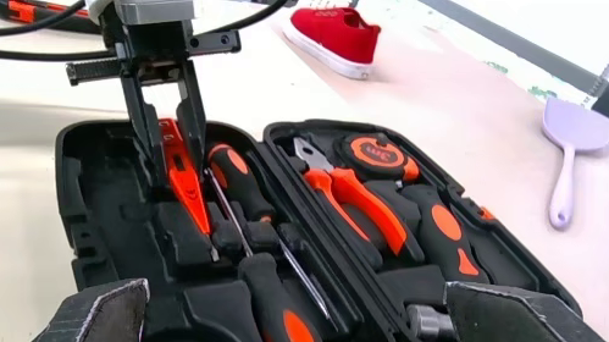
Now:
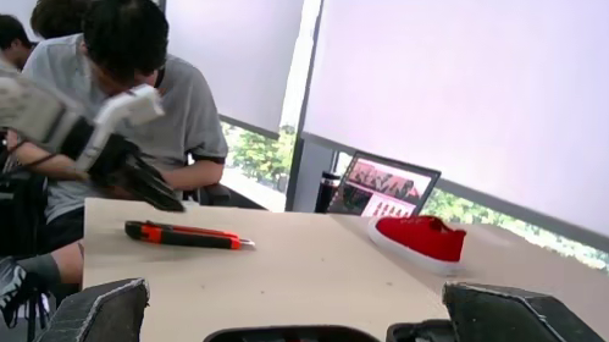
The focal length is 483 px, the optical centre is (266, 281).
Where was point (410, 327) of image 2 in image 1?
[291, 127]
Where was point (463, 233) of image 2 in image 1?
[378, 30]
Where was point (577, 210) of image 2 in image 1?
[510, 13]
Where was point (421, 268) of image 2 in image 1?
[332, 69]
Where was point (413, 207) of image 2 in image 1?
[344, 0]
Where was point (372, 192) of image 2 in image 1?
out of view
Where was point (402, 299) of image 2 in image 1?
[301, 101]
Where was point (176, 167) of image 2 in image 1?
out of view
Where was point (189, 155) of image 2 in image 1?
out of view
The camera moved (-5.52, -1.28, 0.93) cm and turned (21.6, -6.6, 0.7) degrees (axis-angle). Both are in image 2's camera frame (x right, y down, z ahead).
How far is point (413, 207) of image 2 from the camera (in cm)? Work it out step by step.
Match in image 1: (344, 0)
Lens distortion: small
Without the rotation = (344, 0) rotated by (-21.6, 6.6, -0.7) degrees = (387, 203)
Parallax in x = 387 − 413 = -26 px
Pixels from centre = 387 − 266 = 121 px
Depth = (focal length × move right − pixels from centre × move ahead) ÷ parallax = (483 × (-5.52) − 121 × 0.93) ÷ (-26) = (-2666.16 − 112.53) ÷ (-26) = -2778.69 ÷ (-26) = 106.9 cm
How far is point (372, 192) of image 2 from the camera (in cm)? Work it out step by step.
Match in image 1: out of view, so can't triangulate
Depth by eye ≈ 117.1 cm
